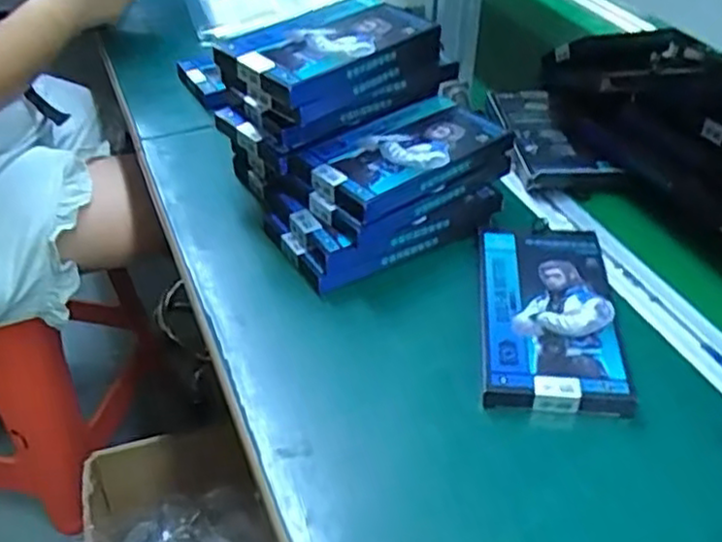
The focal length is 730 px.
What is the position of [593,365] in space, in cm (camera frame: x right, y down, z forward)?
(15.2, 6.2, 47.8)

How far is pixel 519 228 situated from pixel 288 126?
0.674 ft

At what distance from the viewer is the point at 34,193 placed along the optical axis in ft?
2.943

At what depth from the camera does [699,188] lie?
0.608m

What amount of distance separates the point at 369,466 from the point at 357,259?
168 mm

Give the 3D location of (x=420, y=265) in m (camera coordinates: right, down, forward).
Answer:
(0.047, -0.004, 0.576)

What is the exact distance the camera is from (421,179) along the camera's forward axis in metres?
0.560

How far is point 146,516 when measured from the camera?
0.903 metres

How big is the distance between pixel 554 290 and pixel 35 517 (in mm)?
1042

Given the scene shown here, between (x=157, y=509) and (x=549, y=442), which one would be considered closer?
(x=549, y=442)

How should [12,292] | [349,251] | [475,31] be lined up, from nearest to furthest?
1. [349,251]
2. [475,31]
3. [12,292]

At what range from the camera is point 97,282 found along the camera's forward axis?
1.377 metres

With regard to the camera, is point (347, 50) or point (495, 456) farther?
point (347, 50)

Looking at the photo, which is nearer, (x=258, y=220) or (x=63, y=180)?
(x=258, y=220)

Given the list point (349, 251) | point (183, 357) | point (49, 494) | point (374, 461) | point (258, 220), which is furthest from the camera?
point (183, 357)

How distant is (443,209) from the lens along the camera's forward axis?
582mm

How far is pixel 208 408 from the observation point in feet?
4.348

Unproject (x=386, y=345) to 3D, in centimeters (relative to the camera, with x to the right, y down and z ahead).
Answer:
(1.8, 5.3, 51.9)

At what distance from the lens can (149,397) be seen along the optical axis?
4.290 feet

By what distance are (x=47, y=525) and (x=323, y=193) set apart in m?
0.951

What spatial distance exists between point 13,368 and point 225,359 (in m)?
0.657

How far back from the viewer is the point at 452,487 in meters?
0.432

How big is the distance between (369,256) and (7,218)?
1.902 feet
